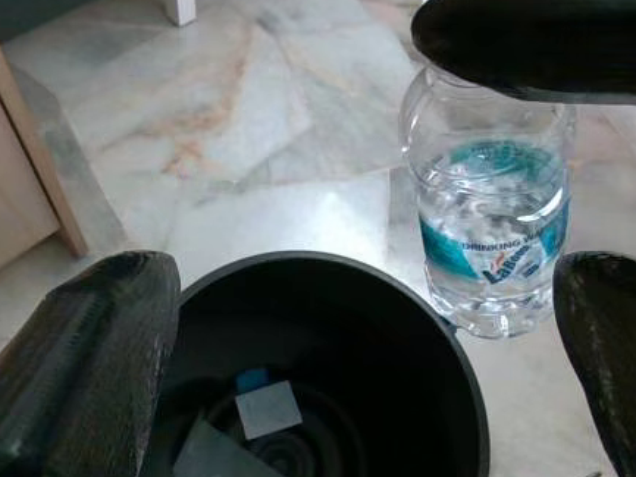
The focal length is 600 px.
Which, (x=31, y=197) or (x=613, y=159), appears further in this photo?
(x=613, y=159)

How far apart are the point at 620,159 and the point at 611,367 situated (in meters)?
1.093

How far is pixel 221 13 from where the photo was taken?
107.7 centimetres

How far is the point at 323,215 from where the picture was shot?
90.8 cm

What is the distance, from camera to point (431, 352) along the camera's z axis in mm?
542

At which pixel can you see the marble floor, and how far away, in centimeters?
[288,66], 104.0 centimeters

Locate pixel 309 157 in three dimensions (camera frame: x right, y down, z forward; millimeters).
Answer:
(-15, -130, 955)

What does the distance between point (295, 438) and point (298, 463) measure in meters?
0.029

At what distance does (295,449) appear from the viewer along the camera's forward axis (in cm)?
71.7

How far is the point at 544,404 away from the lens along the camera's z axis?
80.5 cm

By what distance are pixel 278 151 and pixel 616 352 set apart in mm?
889

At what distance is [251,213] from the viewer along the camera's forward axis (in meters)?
0.892

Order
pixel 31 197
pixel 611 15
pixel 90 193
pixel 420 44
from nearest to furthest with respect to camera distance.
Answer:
pixel 611 15
pixel 420 44
pixel 31 197
pixel 90 193

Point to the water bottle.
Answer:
(486, 219)

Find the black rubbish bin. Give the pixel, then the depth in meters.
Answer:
(309, 419), 0.738 meters

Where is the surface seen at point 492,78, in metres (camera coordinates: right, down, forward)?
(0.038, -0.035, 0.131)

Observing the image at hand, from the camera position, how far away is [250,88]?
1.004 meters

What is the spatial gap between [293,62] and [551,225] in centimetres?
91.0

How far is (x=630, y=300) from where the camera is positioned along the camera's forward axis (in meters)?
0.078

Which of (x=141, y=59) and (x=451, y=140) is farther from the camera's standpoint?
(x=141, y=59)
